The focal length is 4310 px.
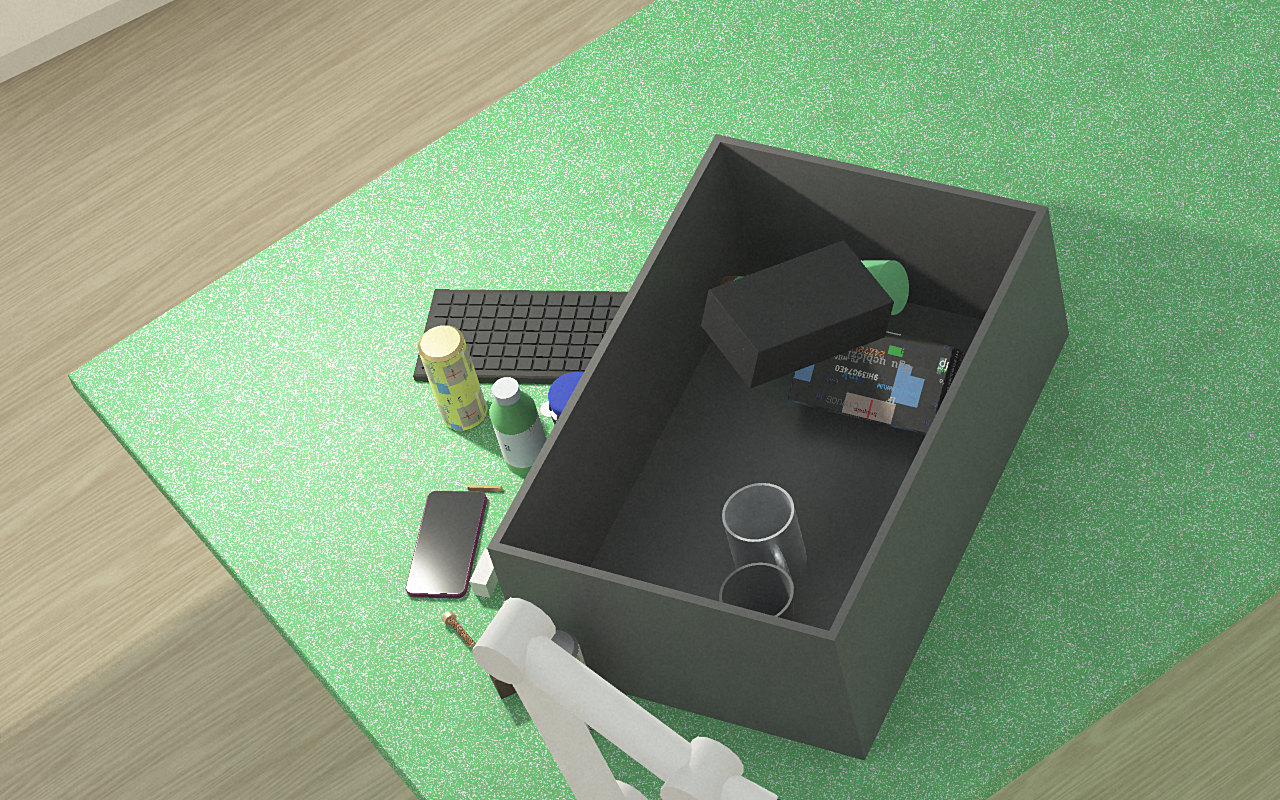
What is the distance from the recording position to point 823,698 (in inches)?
175.99

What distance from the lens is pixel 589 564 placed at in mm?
4755

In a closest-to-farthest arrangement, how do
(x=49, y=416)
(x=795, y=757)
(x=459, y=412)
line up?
(x=795, y=757) → (x=459, y=412) → (x=49, y=416)

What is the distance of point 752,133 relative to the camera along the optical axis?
16.798 ft

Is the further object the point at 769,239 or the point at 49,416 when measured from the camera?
the point at 49,416

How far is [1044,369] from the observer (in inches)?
188.61

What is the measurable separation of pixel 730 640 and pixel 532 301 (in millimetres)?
685

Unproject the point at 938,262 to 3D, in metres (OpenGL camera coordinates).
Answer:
(0.334, 0.154, -4.824)

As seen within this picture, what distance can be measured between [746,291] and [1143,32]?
75.1 centimetres

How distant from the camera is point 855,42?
5181 mm

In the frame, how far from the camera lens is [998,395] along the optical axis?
4.666 m

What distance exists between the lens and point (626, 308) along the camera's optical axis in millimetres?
4694

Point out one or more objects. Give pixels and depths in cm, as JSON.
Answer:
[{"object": "block", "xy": [484, 577], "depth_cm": 474.8}, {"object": "can", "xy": [452, 377], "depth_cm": 483.7}]

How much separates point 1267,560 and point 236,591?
173.6 centimetres

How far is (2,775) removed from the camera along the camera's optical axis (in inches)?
225.06

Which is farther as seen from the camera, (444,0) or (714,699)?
(444,0)

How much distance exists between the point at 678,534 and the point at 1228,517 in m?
0.604

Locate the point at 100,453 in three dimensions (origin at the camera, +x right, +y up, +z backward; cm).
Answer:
(-75.5, -7.5, -603.5)
